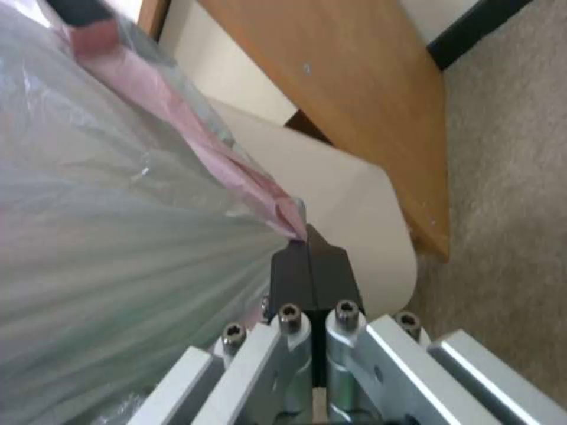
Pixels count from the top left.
Please report the distance between the lens and the spot at pixel <505, 346>. In meters, please.
=> 0.316
quick check: the spot at pixel <421, 242> or the spot at pixel <413, 84> closer to cam?
=> spot at pixel <421, 242>
Distance of the spot at pixel <396, 159> from the lens (meters)?
=> 0.392
How far does the camera sit from the spot at pixel <419, 209> (meters)?
=> 0.394
In terms of distance to the camera, which is greater: the spot at pixel <371, 133> or the spot at pixel <420, 21>?
=> spot at pixel <420, 21>
How far does the spot at pixel <396, 159> sit from the spot at pixel <421, 242> (meters)?
=> 0.099
